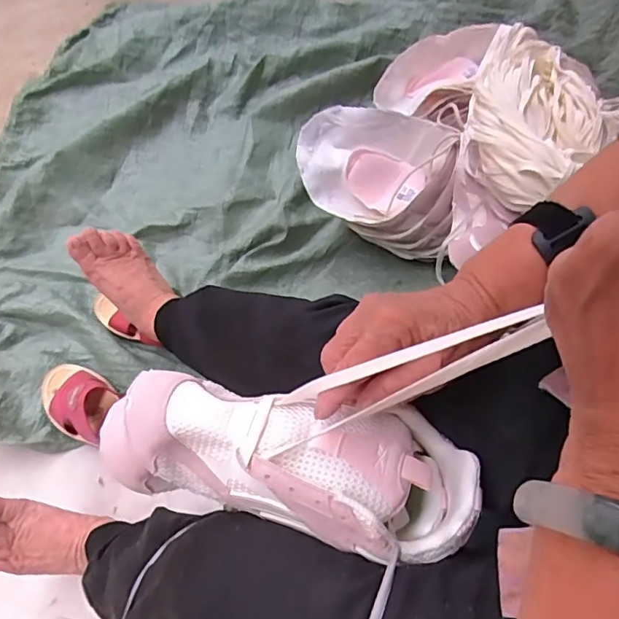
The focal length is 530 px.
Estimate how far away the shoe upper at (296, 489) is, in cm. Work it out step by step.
Endpoints: (99, 438), (480, 499)
Actual size: about 26.2 cm
Size in pixels = sqrt((480 - 99)^2 + (499 - 438)^2) = 386 px
Distance from the camera = focal length * actual size / size in pixels = 530 * 26.2 / 386 = 36.0 cm
